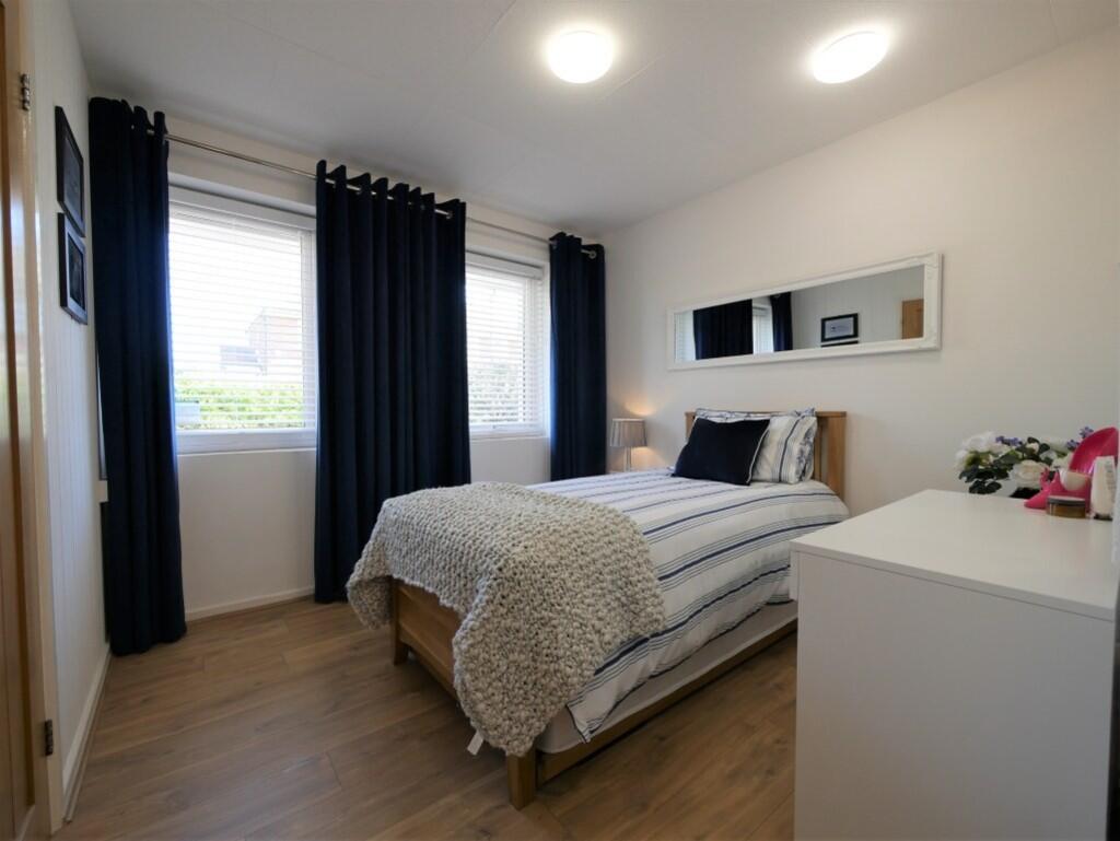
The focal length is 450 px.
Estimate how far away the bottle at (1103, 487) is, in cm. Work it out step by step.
Opposite edges: (1105, 456), (1102, 519)
Real size ≈ 15.2 cm
Size in the image = √((1105 - 1102)² + (519 - 456)²) = 63 px
Depth = focal length · real size / size in the image = 450 · 15.2 / 63 = 108.6 cm
